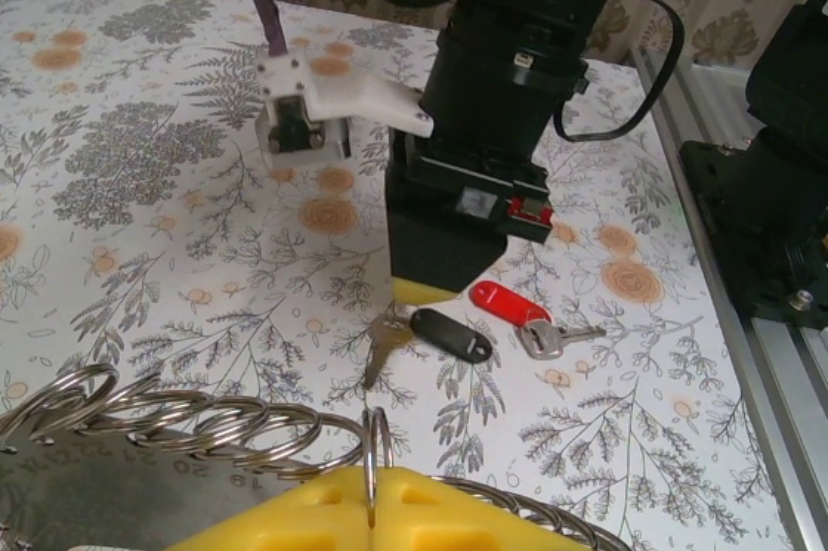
- fingertip-to-red-headed key at pixel (510,305) lateral offset: 3.4 inches right
- the aluminium rail at pixel (754,328) L-R distance from jaws: 9.6 inches right
- the grey metal plate at pixel (46,483) side relative to gripper (left/right): left
